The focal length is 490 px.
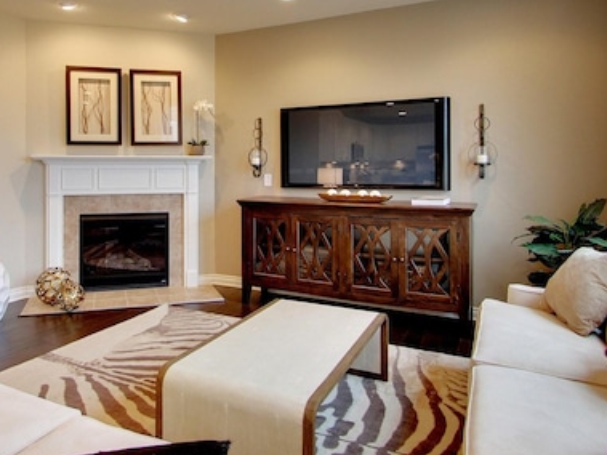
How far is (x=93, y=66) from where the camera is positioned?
4.64m

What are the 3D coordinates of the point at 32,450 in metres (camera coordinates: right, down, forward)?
(-0.74, 0.61, 1.29)

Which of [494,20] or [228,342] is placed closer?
[228,342]

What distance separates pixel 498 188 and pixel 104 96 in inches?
146

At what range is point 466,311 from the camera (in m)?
3.93

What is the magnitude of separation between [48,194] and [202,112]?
1740 mm

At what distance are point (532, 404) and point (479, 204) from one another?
278cm

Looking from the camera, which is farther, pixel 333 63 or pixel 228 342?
pixel 333 63

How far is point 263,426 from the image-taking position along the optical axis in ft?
5.79

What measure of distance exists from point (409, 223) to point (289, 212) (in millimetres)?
1038

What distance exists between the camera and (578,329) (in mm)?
2543

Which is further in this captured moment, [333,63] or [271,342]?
[333,63]

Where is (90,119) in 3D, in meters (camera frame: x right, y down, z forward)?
(-2.11, -1.07, 4.65)

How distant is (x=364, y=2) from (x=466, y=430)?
12.1 feet

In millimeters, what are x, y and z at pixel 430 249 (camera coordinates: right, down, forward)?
(952, 162, 3959)

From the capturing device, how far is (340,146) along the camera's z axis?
15.3 ft

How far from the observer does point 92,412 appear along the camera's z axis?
2.33 meters

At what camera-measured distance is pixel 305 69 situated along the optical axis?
4.81 meters

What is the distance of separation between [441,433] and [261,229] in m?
2.58

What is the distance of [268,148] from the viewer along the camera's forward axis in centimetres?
500

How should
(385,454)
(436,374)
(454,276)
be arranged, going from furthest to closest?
(454,276) > (436,374) > (385,454)

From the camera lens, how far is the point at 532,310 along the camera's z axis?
9.62 feet

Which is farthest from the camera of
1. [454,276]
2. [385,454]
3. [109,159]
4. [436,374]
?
[109,159]
